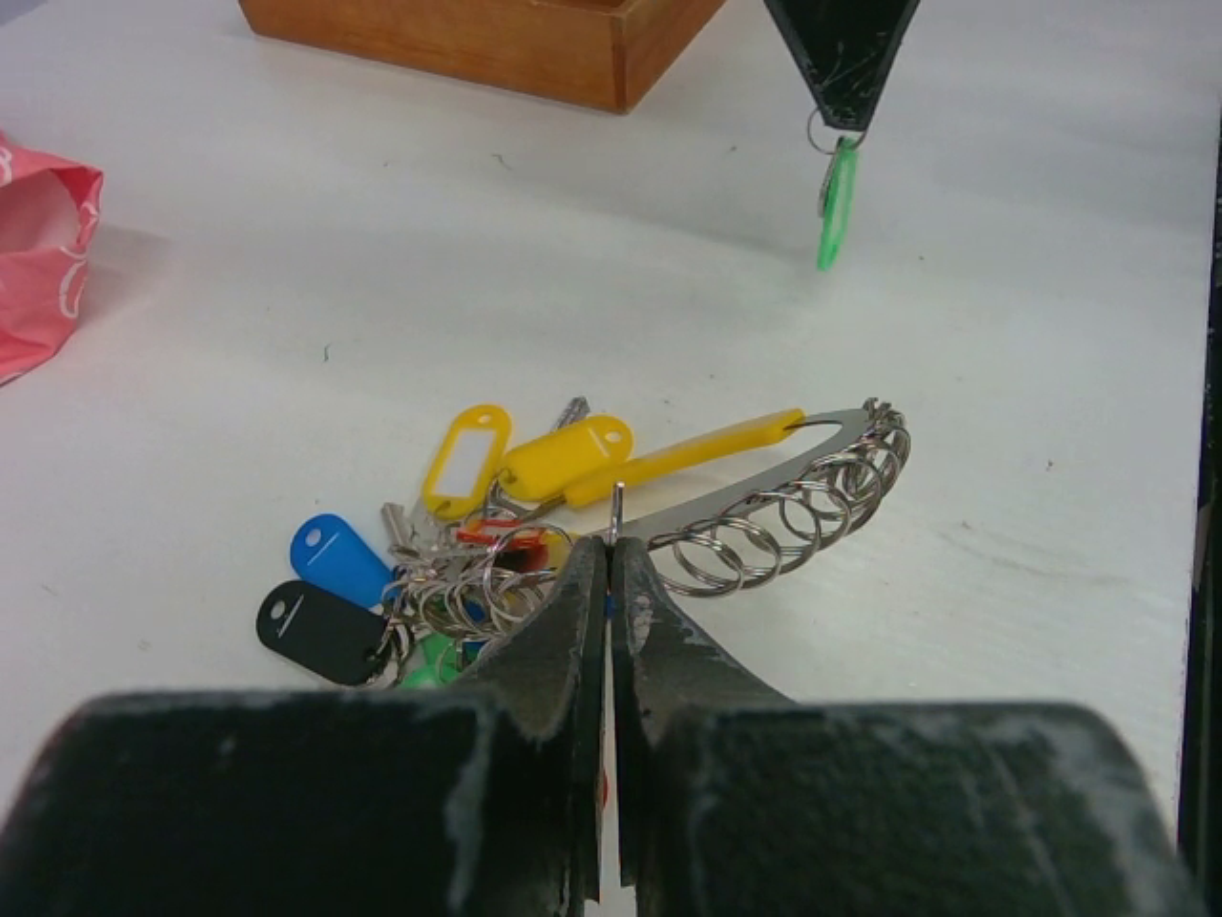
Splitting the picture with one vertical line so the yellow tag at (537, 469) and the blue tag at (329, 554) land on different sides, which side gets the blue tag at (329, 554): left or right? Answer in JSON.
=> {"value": "left"}
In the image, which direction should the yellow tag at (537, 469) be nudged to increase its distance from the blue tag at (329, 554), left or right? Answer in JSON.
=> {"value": "right"}
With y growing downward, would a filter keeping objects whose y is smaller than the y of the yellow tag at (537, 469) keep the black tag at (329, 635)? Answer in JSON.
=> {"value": "no"}
